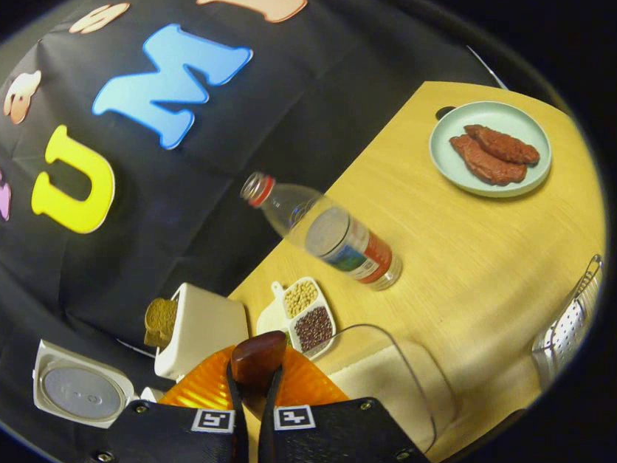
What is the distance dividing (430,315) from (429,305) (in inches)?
0.56

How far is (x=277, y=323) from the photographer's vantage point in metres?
0.405

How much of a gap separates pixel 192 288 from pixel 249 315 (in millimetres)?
158

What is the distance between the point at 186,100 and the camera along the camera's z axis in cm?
44.1

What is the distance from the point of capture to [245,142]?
20.88 inches

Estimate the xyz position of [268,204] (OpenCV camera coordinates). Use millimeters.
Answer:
(-36, -28, 214)

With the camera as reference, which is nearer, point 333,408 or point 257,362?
point 333,408

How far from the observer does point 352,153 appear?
597 mm

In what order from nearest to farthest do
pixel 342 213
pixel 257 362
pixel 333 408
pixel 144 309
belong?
1. pixel 333 408
2. pixel 257 362
3. pixel 342 213
4. pixel 144 309

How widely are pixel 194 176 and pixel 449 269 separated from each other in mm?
577

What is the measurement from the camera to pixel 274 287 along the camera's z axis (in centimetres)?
46.4

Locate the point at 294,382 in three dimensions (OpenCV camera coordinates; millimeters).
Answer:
(-2, 79, 91)

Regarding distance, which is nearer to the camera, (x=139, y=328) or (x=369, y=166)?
(x=369, y=166)

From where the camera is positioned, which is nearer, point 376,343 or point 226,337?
point 376,343

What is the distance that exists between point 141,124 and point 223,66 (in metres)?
0.265

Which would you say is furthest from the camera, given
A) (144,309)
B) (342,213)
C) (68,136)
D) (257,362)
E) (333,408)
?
(144,309)

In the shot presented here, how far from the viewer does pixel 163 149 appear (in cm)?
48.3

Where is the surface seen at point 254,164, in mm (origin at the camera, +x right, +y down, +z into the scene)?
(-128, -190, 562)

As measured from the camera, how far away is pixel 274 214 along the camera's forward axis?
22.0cm

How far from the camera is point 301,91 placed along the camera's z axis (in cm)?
49.4

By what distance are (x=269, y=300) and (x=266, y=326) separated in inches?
3.02

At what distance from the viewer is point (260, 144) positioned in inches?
21.31

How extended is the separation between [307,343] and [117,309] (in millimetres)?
725
